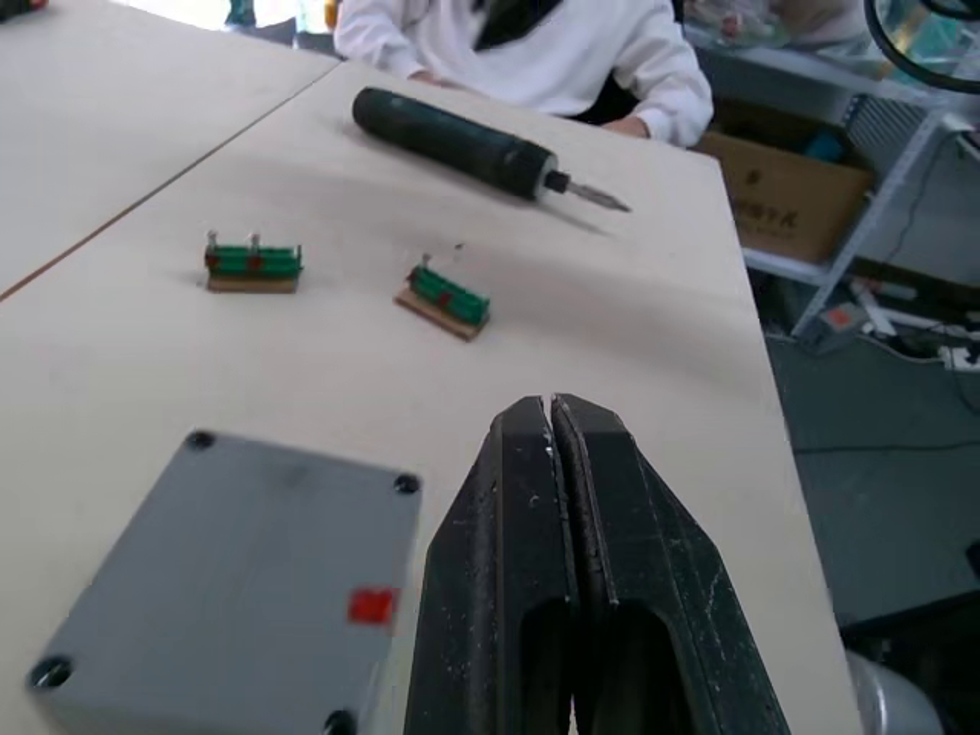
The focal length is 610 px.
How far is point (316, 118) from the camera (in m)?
0.487
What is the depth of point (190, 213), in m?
0.352
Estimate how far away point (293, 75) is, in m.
0.550
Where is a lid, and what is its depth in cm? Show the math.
Pixel: (238, 559)
Opposite edges: (97, 573), (391, 635)
Size in pixels = √((391 − 97)² + (635 − 573)²) = 300 px
Physical size ≈ 7.1 cm
Depth = focal length × physical size ÷ size in pixels = 610 × 7.1 ÷ 300 = 14.4 cm
